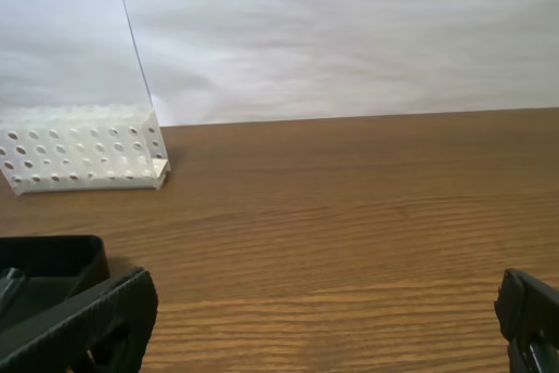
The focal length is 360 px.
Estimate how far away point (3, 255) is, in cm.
31.3
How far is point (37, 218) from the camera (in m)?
0.402
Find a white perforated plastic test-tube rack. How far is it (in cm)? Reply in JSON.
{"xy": [75, 146], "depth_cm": 41.9}
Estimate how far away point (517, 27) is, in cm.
58.2
